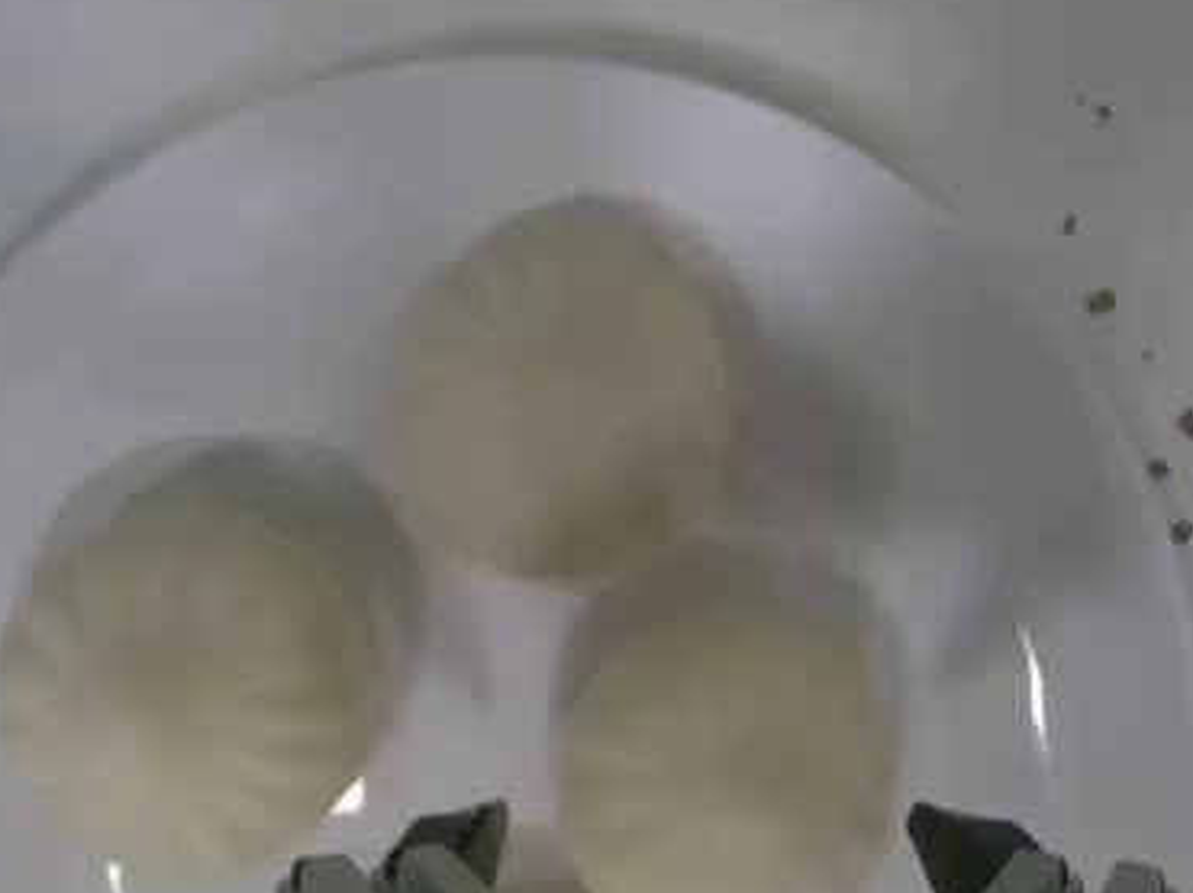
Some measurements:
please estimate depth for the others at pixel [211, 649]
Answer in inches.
about 8.7 in

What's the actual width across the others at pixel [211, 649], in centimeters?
about 7.8 cm

